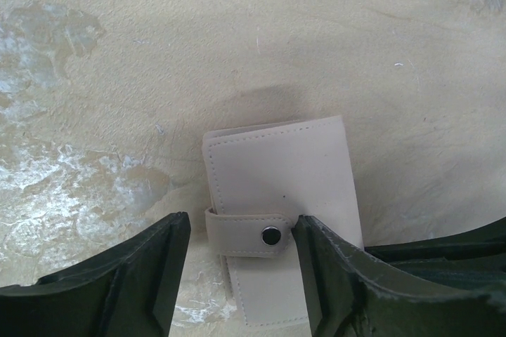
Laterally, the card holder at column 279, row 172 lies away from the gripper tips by two centimetres right.
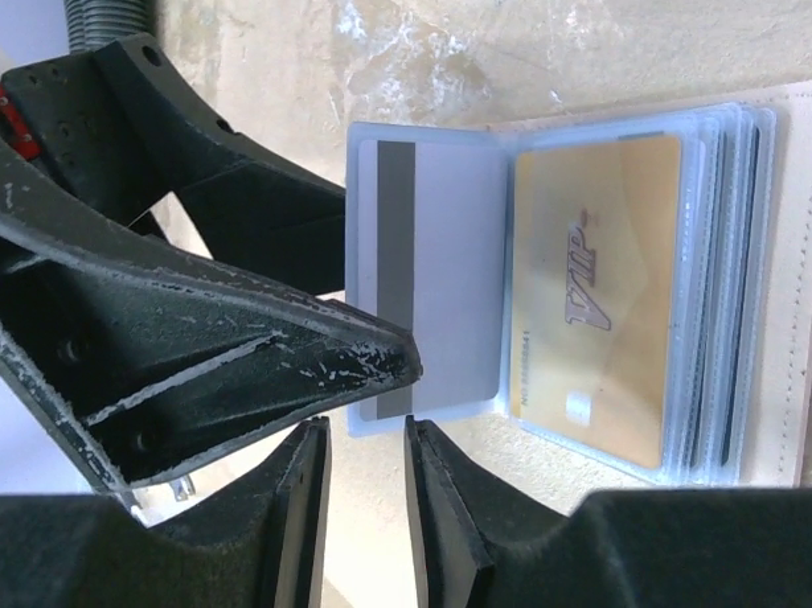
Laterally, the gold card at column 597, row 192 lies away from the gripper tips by six centimetres right.
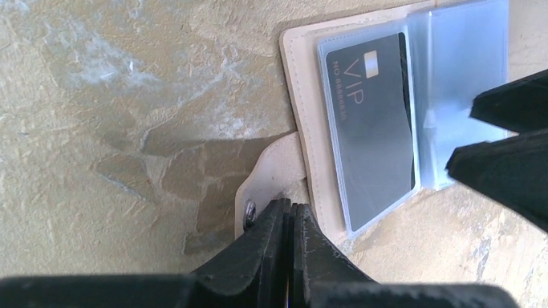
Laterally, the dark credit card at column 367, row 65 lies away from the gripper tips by three centimetres right.
